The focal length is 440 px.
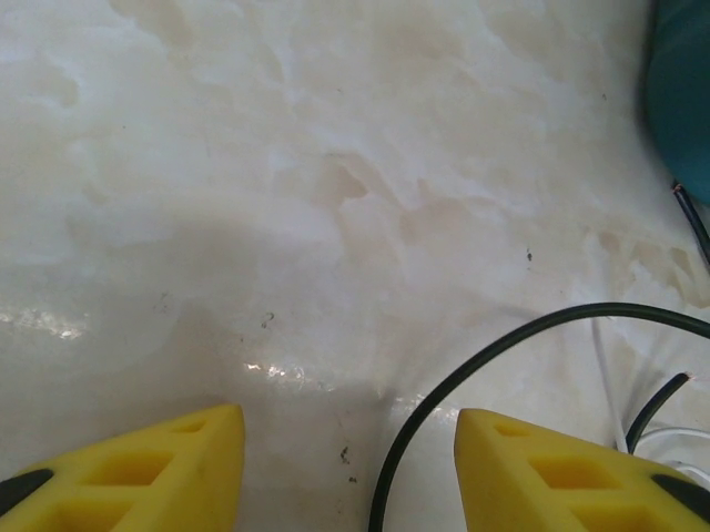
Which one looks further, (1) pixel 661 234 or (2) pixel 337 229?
(1) pixel 661 234

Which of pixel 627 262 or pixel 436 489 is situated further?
pixel 627 262

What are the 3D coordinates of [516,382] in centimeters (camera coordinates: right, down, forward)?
(4.8, 3.2, 12.4)

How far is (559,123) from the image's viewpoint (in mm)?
146

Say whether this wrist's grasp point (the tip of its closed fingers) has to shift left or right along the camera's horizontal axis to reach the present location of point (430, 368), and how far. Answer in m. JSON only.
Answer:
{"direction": "right", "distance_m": 0.021}

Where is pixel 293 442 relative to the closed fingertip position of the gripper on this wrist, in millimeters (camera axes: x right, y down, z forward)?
(-13, 5, 5)

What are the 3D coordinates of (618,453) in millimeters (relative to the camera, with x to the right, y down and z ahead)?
(44, 30, 71)

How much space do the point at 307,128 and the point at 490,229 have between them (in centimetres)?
6.0

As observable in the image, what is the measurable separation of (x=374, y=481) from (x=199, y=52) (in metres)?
0.112

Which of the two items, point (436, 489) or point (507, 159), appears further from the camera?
point (507, 159)

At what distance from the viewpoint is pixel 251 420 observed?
0.317 ft

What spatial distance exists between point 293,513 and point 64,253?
0.243 feet

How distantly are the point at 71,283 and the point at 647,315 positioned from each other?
0.169 m

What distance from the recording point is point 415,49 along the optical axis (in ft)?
0.422

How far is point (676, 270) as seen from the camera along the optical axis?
15.7 centimetres

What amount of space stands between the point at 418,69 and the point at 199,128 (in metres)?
0.067

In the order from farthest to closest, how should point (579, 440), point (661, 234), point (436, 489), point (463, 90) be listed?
point (661, 234), point (463, 90), point (436, 489), point (579, 440)

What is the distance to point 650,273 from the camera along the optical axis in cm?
15.2

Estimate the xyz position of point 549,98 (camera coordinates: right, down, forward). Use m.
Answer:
(0.068, -0.058, 0.146)

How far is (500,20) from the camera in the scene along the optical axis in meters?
0.143

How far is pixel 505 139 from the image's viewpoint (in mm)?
136

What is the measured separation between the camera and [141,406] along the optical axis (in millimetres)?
89

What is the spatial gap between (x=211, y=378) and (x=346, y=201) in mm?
54

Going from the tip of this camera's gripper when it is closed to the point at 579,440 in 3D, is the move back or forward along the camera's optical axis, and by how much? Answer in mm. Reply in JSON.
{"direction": "back", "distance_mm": 19}

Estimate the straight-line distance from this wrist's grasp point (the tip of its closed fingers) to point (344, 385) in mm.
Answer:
13

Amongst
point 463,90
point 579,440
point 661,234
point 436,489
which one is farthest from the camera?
point 661,234

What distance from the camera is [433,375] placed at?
115 millimetres
